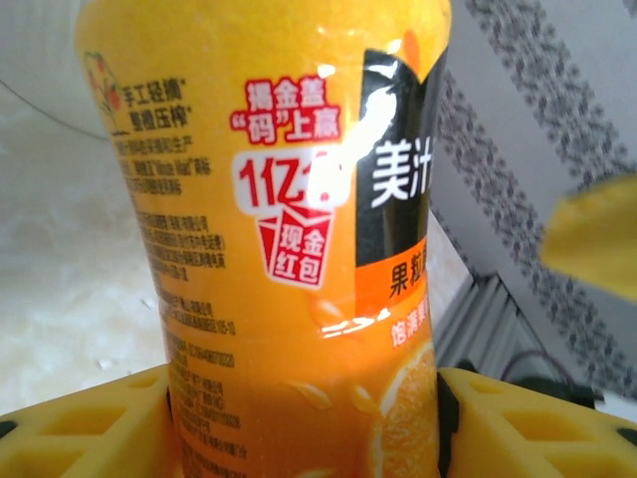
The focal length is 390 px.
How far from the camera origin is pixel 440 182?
0.661 m

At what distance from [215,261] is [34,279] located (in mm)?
256

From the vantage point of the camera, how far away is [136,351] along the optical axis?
27.5 cm

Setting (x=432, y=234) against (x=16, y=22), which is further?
(x=432, y=234)

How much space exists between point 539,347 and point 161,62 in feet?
2.524

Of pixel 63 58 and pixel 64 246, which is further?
pixel 64 246

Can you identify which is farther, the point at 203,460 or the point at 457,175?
the point at 457,175

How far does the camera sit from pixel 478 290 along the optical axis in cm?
63.3

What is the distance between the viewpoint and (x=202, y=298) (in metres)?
0.062

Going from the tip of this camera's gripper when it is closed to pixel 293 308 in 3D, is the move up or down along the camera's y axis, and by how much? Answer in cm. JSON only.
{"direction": "up", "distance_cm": 2.4}

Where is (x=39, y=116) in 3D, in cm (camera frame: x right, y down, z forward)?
(-20.5, -9.5, 29.1)

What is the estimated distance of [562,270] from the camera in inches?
6.57

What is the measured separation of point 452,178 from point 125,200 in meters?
0.512

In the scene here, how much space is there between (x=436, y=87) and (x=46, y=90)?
1.108ft

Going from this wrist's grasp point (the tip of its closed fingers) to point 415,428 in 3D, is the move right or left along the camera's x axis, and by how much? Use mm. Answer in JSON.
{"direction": "right", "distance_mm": 18}

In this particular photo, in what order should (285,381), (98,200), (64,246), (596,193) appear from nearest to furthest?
(285,381), (596,193), (64,246), (98,200)

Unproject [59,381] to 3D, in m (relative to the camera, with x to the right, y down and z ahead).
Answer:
(-0.157, 0.087, 0.241)

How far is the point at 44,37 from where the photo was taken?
0.232 metres

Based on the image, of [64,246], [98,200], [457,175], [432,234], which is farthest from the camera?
[457,175]

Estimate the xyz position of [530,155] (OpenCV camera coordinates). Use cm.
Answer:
(31.8, -12.6, 56.6)

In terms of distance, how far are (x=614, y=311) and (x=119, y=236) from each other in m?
0.673

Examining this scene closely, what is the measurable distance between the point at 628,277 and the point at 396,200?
167 mm

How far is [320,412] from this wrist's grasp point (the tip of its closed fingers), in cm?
3.2

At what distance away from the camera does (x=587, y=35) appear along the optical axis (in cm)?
47.6

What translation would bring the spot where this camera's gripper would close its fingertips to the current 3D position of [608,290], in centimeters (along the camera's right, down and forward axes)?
(13.1, -1.3, 7.9)

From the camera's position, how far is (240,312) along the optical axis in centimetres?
6.1

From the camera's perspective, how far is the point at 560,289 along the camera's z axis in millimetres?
614
